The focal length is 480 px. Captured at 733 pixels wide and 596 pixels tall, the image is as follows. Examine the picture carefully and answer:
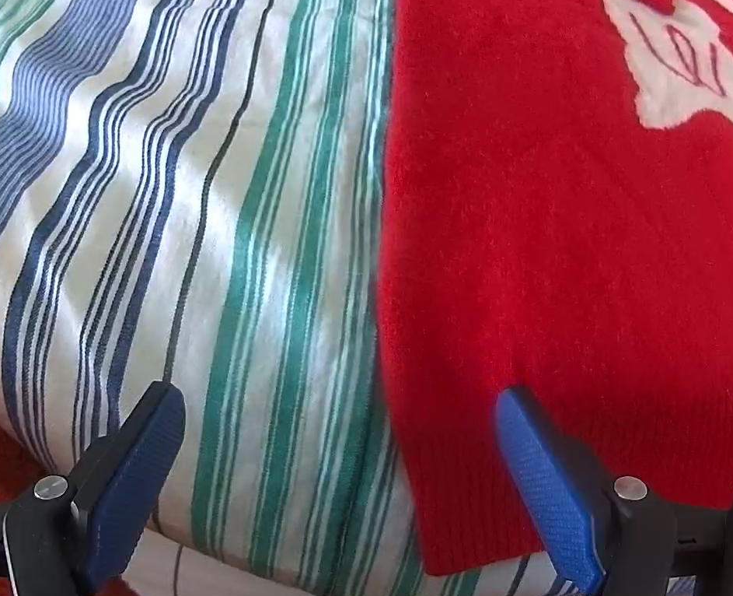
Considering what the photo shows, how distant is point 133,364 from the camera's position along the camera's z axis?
13.1 centimetres

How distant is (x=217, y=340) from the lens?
0.137 meters

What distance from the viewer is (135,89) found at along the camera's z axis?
0.170 metres

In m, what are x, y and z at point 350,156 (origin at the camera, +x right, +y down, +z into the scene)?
(-0.006, -0.050, 0.165)

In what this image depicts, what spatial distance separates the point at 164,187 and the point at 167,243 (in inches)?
0.86

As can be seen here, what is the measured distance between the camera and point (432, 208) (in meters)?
0.151

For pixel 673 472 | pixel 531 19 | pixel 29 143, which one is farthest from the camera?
pixel 531 19

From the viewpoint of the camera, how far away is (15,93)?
0.544 ft

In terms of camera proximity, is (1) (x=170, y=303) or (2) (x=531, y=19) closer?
(1) (x=170, y=303)

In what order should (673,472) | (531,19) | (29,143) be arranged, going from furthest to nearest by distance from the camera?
(531,19) → (29,143) → (673,472)

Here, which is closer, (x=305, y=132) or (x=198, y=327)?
(x=198, y=327)

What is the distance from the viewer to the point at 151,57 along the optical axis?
17.8 centimetres

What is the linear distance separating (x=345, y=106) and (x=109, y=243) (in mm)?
100

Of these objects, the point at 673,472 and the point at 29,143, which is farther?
the point at 29,143

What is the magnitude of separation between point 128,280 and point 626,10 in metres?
0.278

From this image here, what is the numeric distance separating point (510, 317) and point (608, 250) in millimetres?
49

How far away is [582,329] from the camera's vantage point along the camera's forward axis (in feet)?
0.471

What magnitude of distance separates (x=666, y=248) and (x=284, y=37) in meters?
0.178

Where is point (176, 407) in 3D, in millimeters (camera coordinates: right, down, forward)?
(-46, 27, 108)

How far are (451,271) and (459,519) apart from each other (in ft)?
0.246

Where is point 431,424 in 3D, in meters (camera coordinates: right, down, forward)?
(0.019, 0.036, 0.133)

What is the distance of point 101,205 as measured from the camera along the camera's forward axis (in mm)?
146

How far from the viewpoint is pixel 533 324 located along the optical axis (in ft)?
0.466
